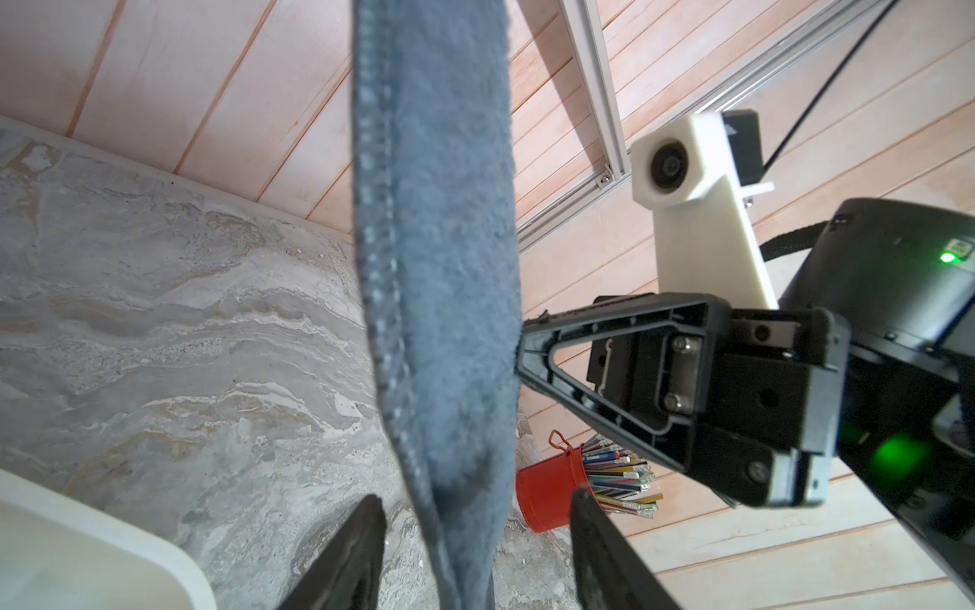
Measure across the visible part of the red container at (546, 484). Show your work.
Physical span ≈ 12.7 cm
Edges: (526, 522), (577, 448)
Apparent span = √((577 − 526)² + (522 − 448)²) = 90 px
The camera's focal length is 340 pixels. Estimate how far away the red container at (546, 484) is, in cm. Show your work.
Distance = focal length × physical span / apparent span = 340 × 12.7 / 90 = 48.0 cm
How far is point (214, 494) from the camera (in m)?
0.227
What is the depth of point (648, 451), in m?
0.125
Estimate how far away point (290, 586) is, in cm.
23.8
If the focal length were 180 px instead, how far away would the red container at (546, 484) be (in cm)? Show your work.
Distance = focal length × physical span / apparent span = 180 × 12.7 / 90 = 25.4 cm
